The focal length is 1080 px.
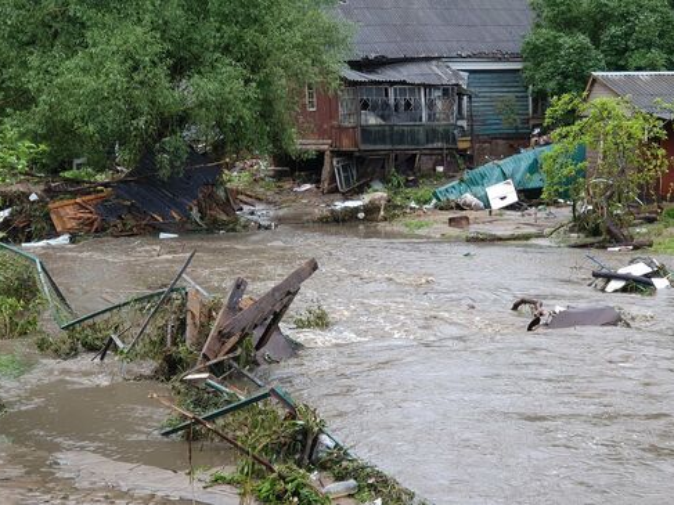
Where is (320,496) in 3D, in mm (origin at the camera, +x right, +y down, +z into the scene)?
(-116, 1713, 7611)

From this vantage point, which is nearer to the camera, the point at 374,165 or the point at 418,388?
the point at 418,388

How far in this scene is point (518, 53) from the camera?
1585 inches

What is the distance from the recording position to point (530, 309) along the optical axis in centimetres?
1617

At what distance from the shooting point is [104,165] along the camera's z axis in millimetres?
28648

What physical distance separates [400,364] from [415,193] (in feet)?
71.4

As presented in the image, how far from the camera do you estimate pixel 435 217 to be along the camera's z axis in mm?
30435

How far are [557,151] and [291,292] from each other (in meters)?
14.2

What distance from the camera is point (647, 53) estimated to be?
117ft

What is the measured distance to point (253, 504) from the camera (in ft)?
25.3

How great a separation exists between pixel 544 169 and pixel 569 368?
13.4 meters

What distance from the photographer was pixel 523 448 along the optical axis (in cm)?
934

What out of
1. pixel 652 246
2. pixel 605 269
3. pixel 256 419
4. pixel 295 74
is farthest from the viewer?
pixel 295 74

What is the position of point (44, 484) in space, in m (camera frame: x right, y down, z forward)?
(-2.22, 1.77, 8.31)

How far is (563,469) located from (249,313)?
3.93m

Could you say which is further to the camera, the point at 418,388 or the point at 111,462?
the point at 418,388

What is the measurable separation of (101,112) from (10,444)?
16278mm

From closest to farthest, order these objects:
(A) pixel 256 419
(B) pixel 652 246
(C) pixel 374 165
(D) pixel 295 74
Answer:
1. (A) pixel 256 419
2. (B) pixel 652 246
3. (D) pixel 295 74
4. (C) pixel 374 165

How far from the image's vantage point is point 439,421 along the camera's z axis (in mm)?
10315

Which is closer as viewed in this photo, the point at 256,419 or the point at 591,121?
the point at 256,419

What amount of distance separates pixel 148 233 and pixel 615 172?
1181cm

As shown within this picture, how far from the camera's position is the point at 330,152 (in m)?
36.1

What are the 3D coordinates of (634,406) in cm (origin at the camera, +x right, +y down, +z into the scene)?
(296, 153, 1066)
